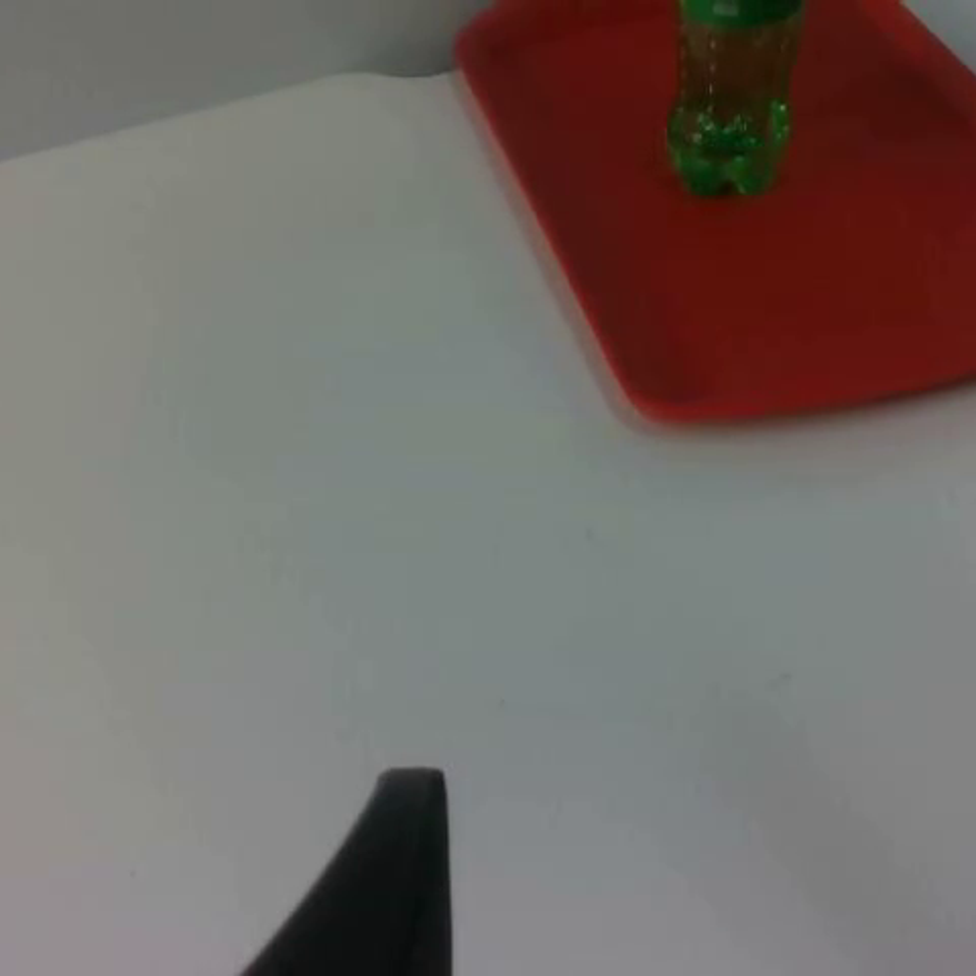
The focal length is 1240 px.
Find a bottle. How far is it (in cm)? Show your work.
Position in the image: (730, 116)
Edge pixels: (679, 91), (788, 100)
Size in pixels = √((788 - 679)² + (100 - 91)²) = 109 px
Physical size ≈ 5.4 cm
Distance = focal length · physical size / size in pixels = 1240 · 5.4 / 109 = 61.4 cm
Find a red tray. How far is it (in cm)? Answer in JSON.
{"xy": [926, 249], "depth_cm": 60.8}
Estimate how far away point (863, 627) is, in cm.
47.3
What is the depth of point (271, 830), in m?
0.43
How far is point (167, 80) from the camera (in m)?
0.71
